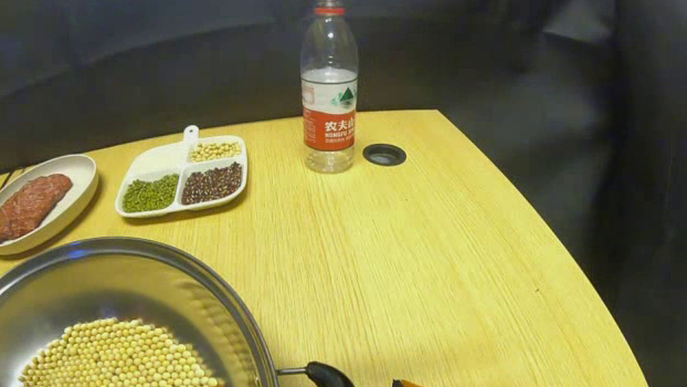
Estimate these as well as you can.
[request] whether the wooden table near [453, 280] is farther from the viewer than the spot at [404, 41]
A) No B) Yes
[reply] A
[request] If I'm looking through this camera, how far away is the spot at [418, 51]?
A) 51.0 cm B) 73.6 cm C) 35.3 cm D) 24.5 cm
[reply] A
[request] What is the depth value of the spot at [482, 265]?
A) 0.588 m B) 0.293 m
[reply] B
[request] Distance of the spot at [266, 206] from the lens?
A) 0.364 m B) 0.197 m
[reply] A
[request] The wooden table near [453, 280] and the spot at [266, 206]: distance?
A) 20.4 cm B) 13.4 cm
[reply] A
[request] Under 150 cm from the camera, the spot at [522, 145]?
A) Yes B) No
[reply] A
